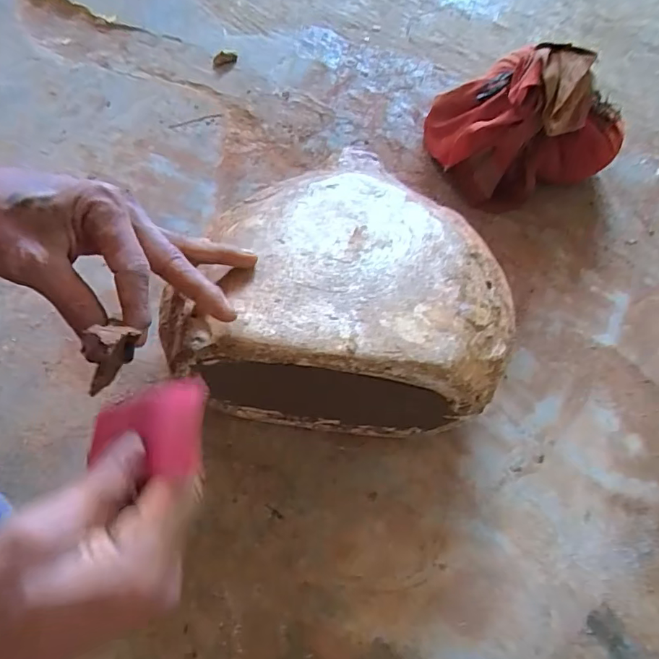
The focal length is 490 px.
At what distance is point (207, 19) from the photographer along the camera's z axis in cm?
68.6

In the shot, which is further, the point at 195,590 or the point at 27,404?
the point at 27,404

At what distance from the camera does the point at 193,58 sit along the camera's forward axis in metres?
0.645

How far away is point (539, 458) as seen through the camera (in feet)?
1.385

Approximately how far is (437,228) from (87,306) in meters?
0.257

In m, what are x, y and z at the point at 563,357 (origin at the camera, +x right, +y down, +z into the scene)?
(0.223, 0.026, 0.470)

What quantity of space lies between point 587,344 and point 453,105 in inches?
11.62

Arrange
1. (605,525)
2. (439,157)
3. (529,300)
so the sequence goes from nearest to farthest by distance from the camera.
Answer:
1. (605,525)
2. (529,300)
3. (439,157)

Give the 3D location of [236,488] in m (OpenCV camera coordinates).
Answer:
(-0.075, 0.128, 0.399)

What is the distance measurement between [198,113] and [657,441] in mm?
603

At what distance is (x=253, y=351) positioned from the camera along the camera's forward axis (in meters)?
0.322

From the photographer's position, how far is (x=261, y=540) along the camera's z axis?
382 millimetres

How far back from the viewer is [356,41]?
0.676 meters

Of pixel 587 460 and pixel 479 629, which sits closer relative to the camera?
pixel 479 629

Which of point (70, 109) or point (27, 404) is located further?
point (70, 109)

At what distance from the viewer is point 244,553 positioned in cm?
37.7

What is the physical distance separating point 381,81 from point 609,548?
578 millimetres

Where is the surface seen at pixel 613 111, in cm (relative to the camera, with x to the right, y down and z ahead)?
(29.4, -22.6, 51.1)

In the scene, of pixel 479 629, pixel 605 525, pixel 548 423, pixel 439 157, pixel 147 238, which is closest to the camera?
pixel 147 238

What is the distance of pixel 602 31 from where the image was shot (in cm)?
71.4

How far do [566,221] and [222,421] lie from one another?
0.423 meters

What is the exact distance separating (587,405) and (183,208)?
45.0cm

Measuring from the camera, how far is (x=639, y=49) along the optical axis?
0.698m
